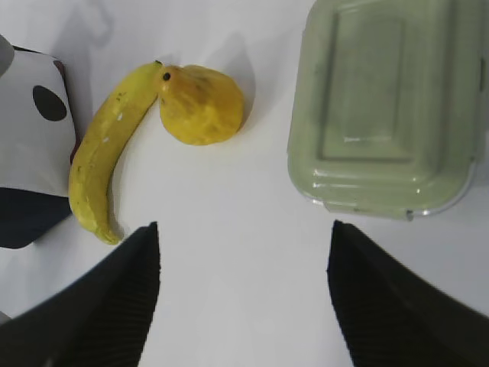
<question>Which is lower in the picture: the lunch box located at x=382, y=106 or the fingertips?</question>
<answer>the fingertips</answer>
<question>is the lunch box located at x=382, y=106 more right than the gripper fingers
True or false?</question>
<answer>true</answer>
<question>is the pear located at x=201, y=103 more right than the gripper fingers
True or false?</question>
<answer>false</answer>
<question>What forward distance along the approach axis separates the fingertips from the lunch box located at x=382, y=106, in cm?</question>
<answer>10.6</answer>
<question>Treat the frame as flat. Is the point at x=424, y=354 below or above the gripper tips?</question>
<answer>below</answer>
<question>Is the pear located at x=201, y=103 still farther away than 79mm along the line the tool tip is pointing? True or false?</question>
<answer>true</answer>
